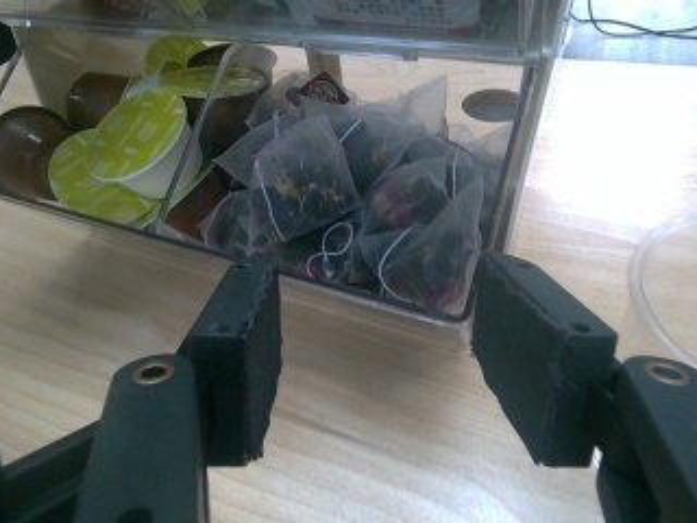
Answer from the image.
Estimate how far from the lens the surface at x=554, y=482 is.
Answer:
approximately 7.3in
How far back is the surface at x=597, y=297 relative to the surface at x=288, y=177, as seen by the camera?
Answer:
approximately 1.8in
Checking: how far is the surface at x=70, y=356 from my camera right now?
Answer:
approximately 9.8in
what is distance between the surface at x=558, y=160 and the surface at x=288, y=177
Answer:
approximately 8.1in
how far is it the surface at x=597, y=297 to the surface at x=554, y=482
Answer:
approximately 3.9in
Roughly how far is the surface at x=251, y=247 from the surface at x=70, y=356 in the actual scene?
Answer:
approximately 5.0in
